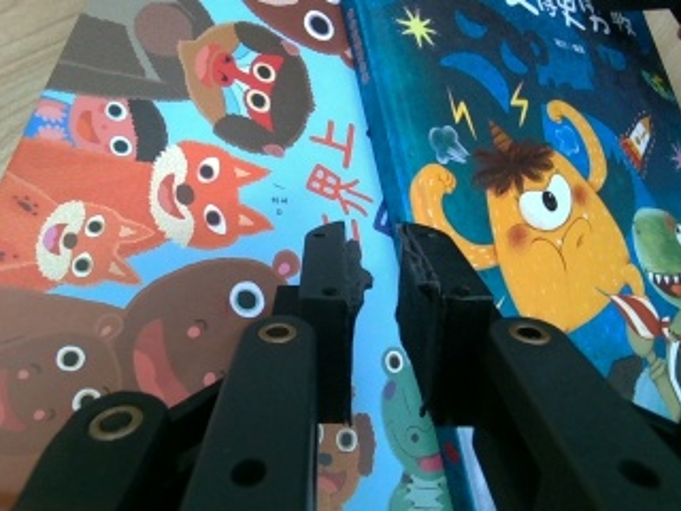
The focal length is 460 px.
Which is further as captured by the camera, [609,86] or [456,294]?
[609,86]

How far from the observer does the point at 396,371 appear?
5.33 inches

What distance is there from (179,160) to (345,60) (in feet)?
0.238

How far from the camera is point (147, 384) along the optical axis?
102mm

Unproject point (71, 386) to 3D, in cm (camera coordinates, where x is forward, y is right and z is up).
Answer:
(9.5, -5.7, -2.7)

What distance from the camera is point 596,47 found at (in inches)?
9.29

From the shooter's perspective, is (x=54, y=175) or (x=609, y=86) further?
(x=609, y=86)

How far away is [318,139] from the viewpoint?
0.144 meters

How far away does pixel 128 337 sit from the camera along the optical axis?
0.103 meters

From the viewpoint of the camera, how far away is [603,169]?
207 mm

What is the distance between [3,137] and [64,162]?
0.030m

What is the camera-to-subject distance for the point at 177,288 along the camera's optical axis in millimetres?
111

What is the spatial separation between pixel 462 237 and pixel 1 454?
5.19 inches

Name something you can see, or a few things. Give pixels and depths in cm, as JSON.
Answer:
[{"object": "animal book", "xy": [141, 213], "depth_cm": 11.1}, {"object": "blue book", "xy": [535, 128], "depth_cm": 18.9}]

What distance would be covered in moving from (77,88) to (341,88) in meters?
0.080

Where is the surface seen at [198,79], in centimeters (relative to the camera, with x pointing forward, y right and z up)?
(12.9, -4.0, 5.0)

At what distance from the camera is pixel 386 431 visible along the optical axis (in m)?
0.129

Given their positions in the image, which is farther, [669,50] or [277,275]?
[669,50]
